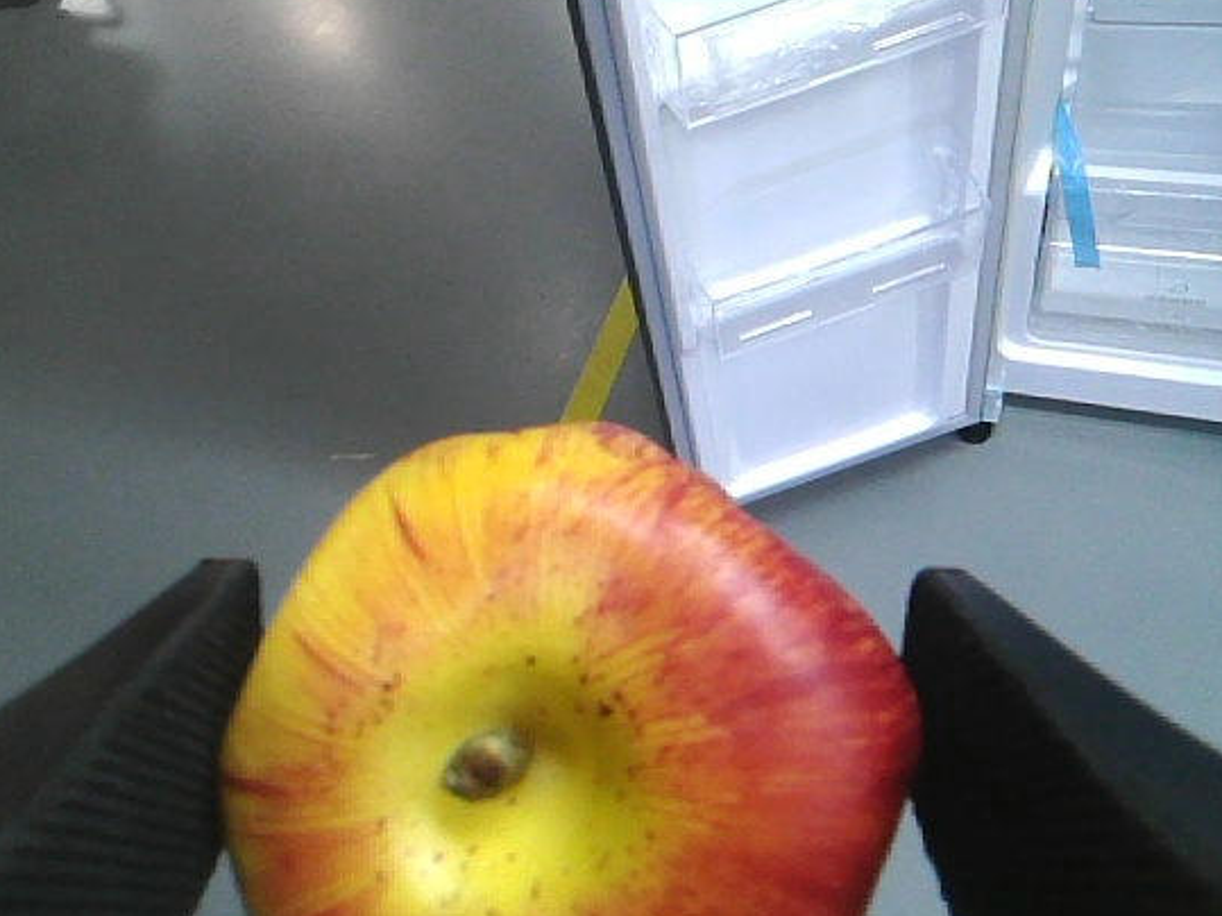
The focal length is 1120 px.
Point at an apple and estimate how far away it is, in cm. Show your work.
Position in the image: (558, 706)
Edges: (245, 684), (907, 684)
Size in pixels = 907 - 245 = 662 px
Physical size ~ 6.2 cm
Distance from the camera = focal length * physical size / size in pixels = 1120 * 6.2 / 662 = 10.5 cm
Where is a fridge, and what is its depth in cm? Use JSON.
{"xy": [957, 128], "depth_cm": 102.2}
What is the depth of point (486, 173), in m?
2.01
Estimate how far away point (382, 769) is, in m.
0.10
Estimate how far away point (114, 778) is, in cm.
8.2
